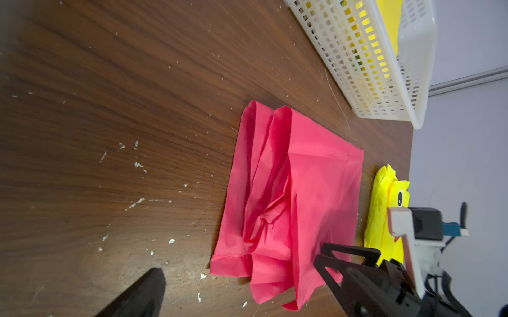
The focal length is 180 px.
sideways + vertical offset from gripper axis to the white perforated basket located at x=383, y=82 -> Roughly 0.195 m to the right and 0.077 m up.
I need to know whether the cloth located at x=291, y=208 is less than 0.3 m from the hand's fingertips. Return a boolean. -> True
Would the white perforated basket remain out ahead of the end effector after it moves 0.1 m forward? Return a boolean. -> True
